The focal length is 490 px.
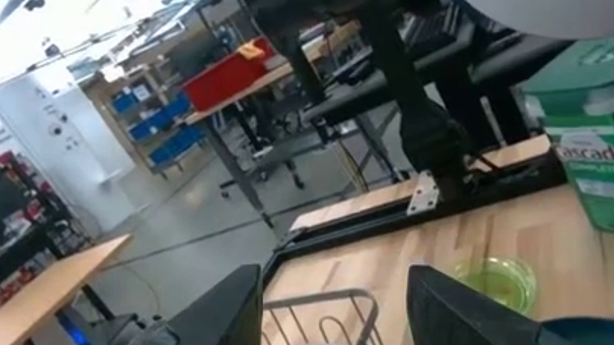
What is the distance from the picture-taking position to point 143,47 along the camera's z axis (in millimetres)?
5139

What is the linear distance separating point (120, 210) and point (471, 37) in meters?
4.555

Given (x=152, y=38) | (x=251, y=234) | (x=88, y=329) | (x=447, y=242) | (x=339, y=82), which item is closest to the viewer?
(x=447, y=242)

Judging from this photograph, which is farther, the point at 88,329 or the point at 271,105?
the point at 271,105

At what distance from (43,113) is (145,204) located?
1.322 m

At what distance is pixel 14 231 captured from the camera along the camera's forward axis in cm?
277.2

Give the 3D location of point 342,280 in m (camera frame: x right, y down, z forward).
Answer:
(0.056, 0.171, 0.775)

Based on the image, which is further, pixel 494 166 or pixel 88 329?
pixel 88 329

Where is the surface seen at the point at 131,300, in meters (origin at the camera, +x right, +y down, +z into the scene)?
(-1.237, 0.899, 3.382)

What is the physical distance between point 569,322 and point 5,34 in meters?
5.303

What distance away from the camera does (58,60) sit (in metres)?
4.843

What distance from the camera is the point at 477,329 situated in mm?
74

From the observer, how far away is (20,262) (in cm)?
277.3

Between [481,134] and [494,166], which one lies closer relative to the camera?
[494,166]

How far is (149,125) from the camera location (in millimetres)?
5235

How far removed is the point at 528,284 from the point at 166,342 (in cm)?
56.3

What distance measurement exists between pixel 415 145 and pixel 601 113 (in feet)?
0.947

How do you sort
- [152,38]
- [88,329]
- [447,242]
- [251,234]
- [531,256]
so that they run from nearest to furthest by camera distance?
[531,256]
[447,242]
[88,329]
[251,234]
[152,38]

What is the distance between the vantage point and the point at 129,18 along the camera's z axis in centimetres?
507.1

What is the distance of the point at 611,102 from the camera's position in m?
0.457

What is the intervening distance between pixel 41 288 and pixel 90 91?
3.320 m

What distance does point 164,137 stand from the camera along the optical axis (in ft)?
17.193

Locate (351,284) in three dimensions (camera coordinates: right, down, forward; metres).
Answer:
(0.068, 0.172, 0.746)
